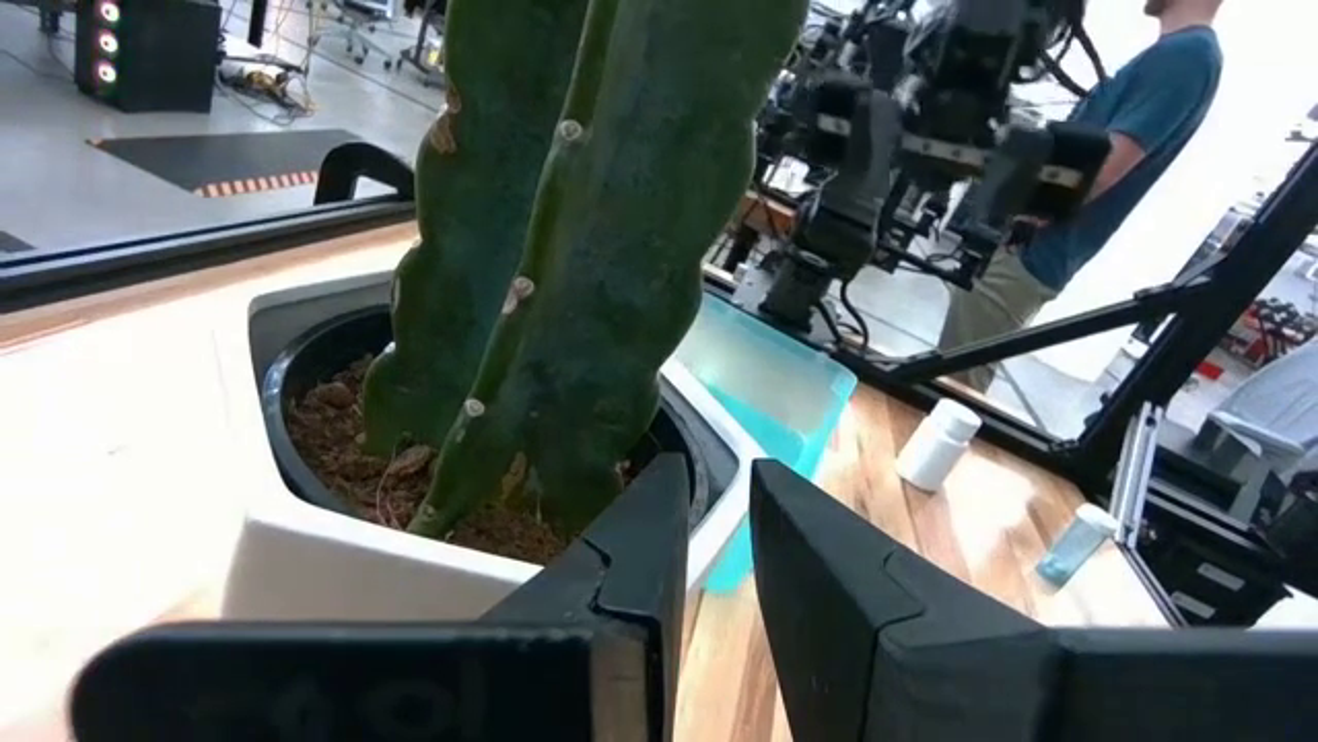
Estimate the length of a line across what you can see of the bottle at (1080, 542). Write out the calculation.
Actual span ≈ 6.6 cm
Edges: (1052, 582), (1103, 512)
Apparent span = √((1103 − 1052)² + (582 − 512)²) = 87 px
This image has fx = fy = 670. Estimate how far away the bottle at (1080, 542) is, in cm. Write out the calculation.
Depth = focal length × actual span ÷ apparent span = 670 × 6.6 ÷ 87 = 50.8 cm
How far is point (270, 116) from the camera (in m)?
3.319
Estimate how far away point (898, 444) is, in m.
0.643
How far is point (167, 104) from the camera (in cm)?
291.0
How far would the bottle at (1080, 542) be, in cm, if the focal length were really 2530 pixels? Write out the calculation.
Depth = focal length × actual span ÷ apparent span = 2530 × 6.6 ÷ 87 = 191.9 cm
